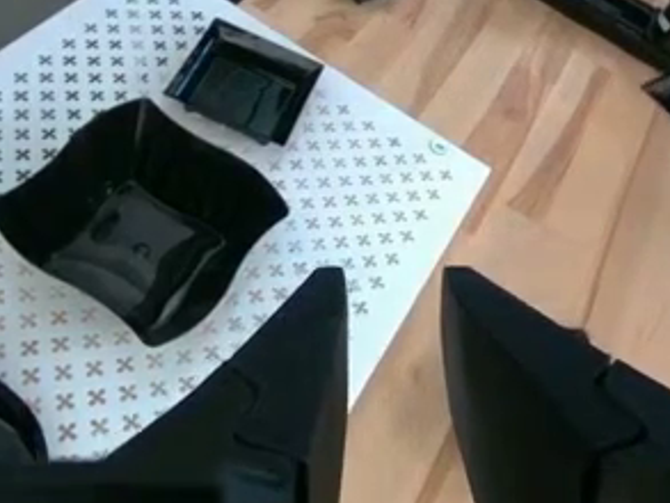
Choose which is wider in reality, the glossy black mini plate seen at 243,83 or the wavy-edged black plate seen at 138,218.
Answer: the wavy-edged black plate
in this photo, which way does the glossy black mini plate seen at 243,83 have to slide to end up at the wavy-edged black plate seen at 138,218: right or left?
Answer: left
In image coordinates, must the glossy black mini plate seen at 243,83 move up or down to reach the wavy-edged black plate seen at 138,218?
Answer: down
